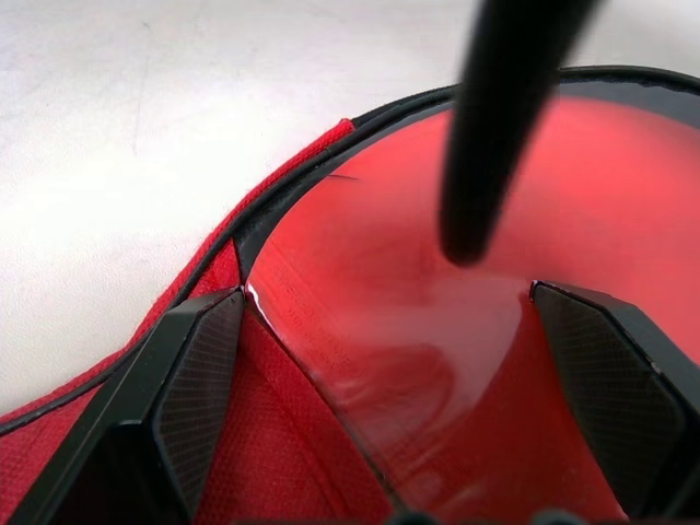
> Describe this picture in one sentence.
A close-up shows two black gripper jaws over a red item with mesh fabric, a glossy clear part and black edging, lying on a white surface, with a blurry black rod in front.
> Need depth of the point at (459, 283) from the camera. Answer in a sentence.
Along the camera's viewing axis, the point at (459, 283) is 102 millimeters out.
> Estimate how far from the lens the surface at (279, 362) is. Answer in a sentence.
The z-distance from the camera to the surface at (279, 362) is 94 millimeters.
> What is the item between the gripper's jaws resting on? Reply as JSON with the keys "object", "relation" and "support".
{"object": "red item with black edging", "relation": "on", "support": "white surface"}
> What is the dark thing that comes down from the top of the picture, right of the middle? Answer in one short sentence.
It is a blurry black rod with a rounded end.
